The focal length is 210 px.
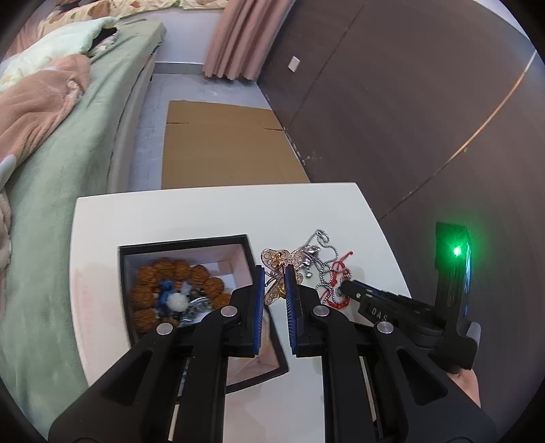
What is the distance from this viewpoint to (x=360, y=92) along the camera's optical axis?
0.691 metres

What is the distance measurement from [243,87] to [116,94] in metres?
1.286

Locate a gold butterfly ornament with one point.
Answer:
(280,265)

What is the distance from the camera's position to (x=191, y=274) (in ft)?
0.548

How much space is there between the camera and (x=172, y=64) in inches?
43.55

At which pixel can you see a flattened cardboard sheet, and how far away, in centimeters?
(221, 143), 95.5 centimeters

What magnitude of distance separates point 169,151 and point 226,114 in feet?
1.508

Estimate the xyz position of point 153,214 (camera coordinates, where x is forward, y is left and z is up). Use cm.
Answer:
(20.3, 13.0, 0.5)

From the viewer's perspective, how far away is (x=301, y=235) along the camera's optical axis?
0.268 metres

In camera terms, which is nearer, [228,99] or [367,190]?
[367,190]

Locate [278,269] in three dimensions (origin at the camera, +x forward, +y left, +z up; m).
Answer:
(0.146, -0.004, -0.036)

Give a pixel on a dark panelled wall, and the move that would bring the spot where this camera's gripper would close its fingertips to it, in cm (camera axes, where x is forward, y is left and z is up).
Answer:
(409, 102), offset (39.3, -46.9, 43.3)

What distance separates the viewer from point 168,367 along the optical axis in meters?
0.049

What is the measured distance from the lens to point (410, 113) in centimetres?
53.2

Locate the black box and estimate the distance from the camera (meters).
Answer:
(186, 244), 0.152 meters

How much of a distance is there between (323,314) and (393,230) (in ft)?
2.345

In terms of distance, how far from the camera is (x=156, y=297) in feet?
0.443

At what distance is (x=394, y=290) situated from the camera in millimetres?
277

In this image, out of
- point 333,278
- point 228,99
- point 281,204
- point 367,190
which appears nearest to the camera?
point 333,278

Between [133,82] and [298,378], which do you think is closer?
[298,378]

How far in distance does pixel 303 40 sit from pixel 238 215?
128.6 centimetres
